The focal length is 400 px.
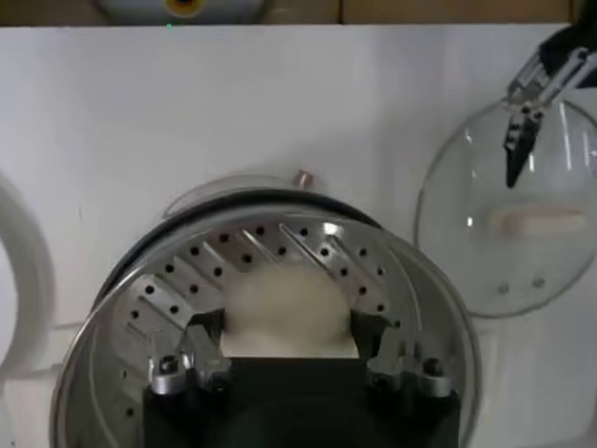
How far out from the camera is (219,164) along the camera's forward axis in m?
0.427

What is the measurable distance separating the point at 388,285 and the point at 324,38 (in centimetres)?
26.5

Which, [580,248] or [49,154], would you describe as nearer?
[49,154]

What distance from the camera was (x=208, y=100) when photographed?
0.408 meters

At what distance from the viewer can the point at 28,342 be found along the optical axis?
1.377ft

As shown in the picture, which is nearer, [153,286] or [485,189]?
[153,286]

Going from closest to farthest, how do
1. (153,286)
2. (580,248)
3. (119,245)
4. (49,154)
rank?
(153,286), (49,154), (119,245), (580,248)

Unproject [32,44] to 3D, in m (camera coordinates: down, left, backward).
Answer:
(-0.170, 0.252, -0.356)

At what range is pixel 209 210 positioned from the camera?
10.15 inches

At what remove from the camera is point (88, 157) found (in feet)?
1.283

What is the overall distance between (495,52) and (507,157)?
197 mm

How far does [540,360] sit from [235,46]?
0.598 m

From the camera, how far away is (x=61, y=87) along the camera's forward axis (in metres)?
0.371

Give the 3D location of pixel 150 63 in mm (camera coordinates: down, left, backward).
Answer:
(-160, 148, -386)

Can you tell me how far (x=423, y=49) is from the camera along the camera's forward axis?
453mm

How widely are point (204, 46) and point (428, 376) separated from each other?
1.209ft

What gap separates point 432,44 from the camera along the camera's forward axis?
45.4 cm
